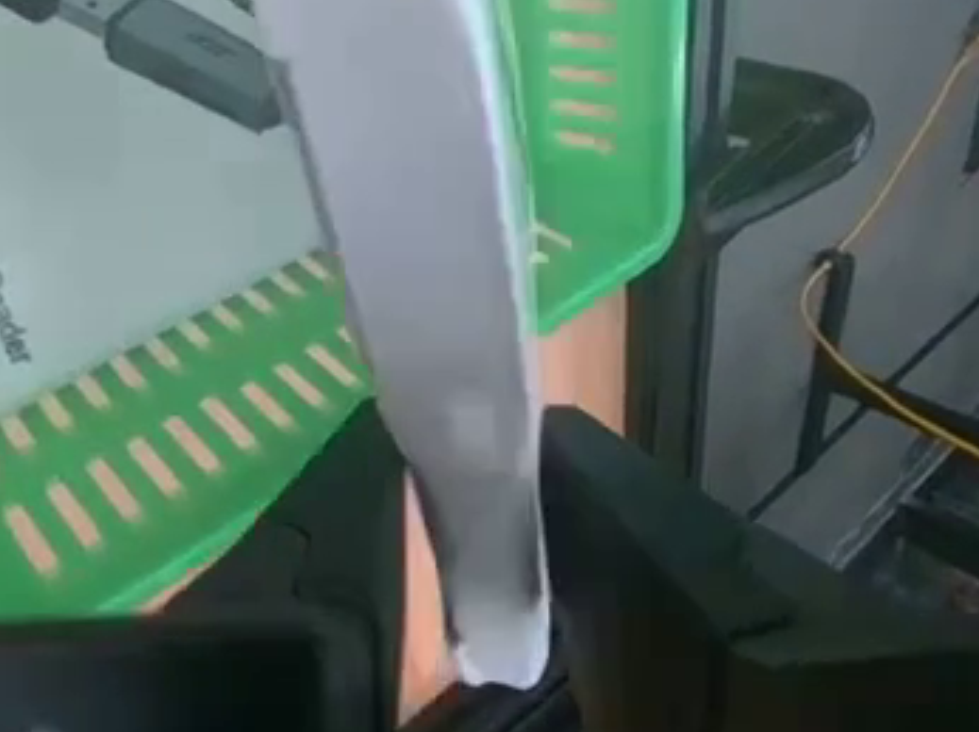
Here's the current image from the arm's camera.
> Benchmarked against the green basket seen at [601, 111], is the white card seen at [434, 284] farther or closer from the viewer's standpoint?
closer
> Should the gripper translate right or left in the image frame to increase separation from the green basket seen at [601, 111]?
left
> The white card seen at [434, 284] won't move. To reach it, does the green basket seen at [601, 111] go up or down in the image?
down
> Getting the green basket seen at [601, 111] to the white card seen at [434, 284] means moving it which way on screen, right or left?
left
